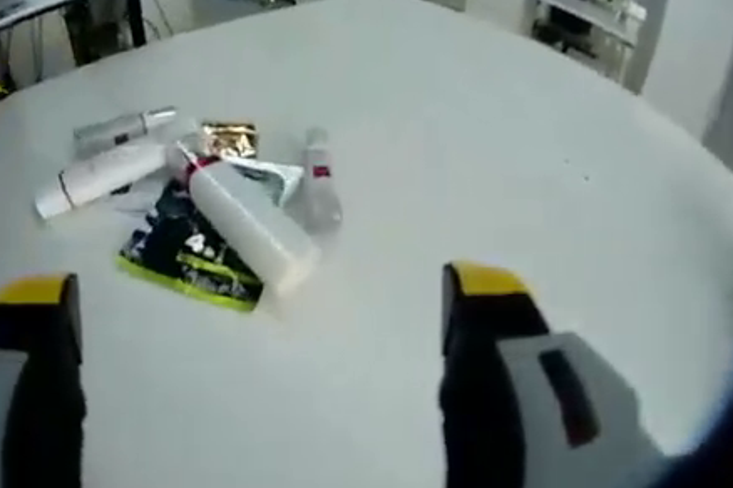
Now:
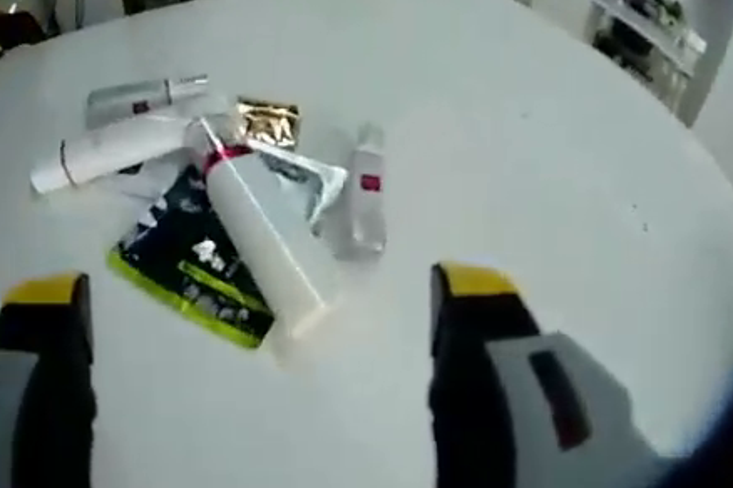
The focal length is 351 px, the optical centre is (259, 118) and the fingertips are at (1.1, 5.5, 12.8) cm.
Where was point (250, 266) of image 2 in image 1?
[237, 249]
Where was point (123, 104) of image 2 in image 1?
[104, 138]
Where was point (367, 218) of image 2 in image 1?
[323, 197]
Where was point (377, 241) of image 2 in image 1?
[334, 212]
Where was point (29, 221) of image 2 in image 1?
[36, 243]
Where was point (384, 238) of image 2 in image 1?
[340, 209]
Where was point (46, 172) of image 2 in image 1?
[49, 199]
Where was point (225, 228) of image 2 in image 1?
[211, 223]
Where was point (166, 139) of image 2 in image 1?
[150, 159]
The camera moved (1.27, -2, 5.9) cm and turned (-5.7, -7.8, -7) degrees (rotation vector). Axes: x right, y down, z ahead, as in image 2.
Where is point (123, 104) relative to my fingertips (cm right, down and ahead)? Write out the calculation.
Match in image 1: (104, 138)
Lens distortion: too large to triangulate
Depth ≈ 31.3 cm
Right of the camera ≈ -12.8 cm
Down from the camera ≈ -1.3 cm
Offset = (right, down, depth) - fingertips = (-12.8, -1.3, 31.3) - (1.1, 5.5, 12.8) = (-13.9, -6.8, 18.5) cm
Between the fingers? no
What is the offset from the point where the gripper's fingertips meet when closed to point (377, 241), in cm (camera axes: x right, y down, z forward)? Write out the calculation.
Match in image 1: (334, 212)
Lens distortion: too large to triangulate
Depth ≈ 19.9 cm
Right of the camera ≈ 7.3 cm
Down from the camera ≈ 7.6 cm
Offset = (right, down, depth) - fingertips = (7.3, 7.6, 19.9) - (1.1, 5.5, 12.8) = (6.2, 2.1, 7.1) cm
Between the fingers? no
